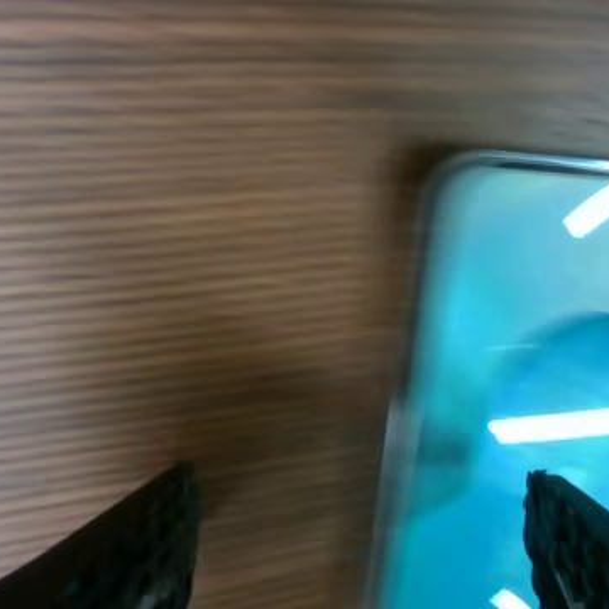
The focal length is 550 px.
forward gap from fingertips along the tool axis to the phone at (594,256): 2.2 centimeters
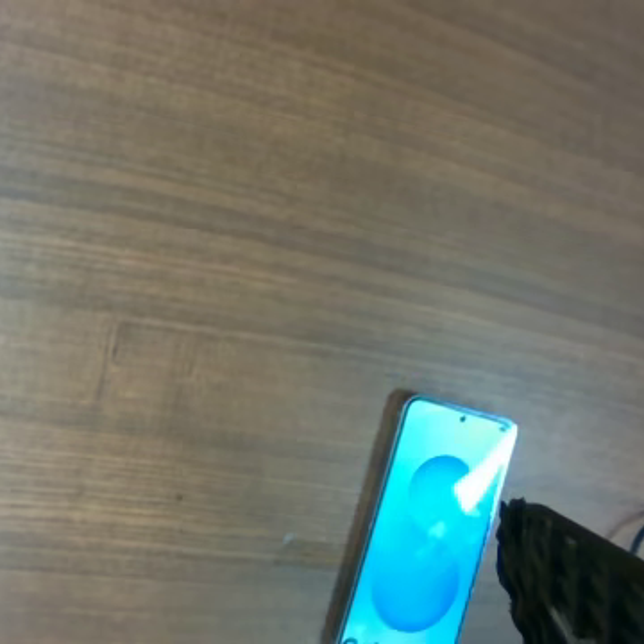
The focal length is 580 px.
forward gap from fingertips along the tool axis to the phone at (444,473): 16.9 centimeters
